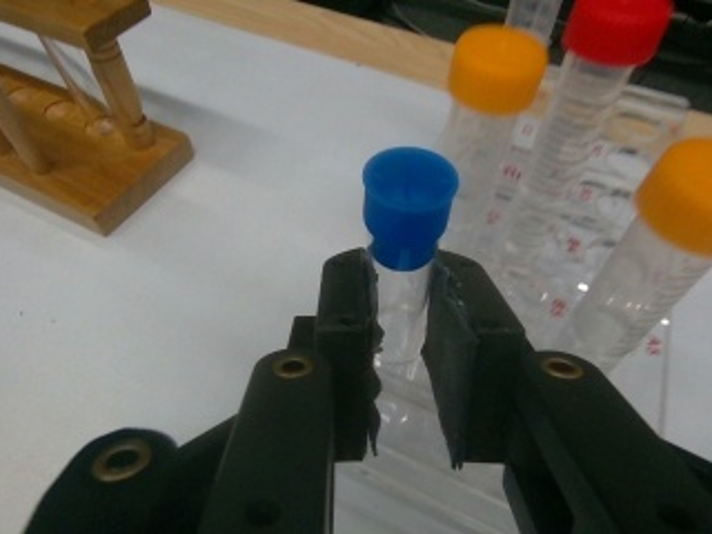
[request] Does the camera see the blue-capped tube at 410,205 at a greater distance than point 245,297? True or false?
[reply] False
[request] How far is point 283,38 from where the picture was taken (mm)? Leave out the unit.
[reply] 384
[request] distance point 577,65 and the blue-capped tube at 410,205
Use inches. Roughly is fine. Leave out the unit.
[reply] 3
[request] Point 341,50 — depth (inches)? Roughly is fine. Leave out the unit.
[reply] 15
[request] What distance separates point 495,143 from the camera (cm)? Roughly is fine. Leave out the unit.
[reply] 12
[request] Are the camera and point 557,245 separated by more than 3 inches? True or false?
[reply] True
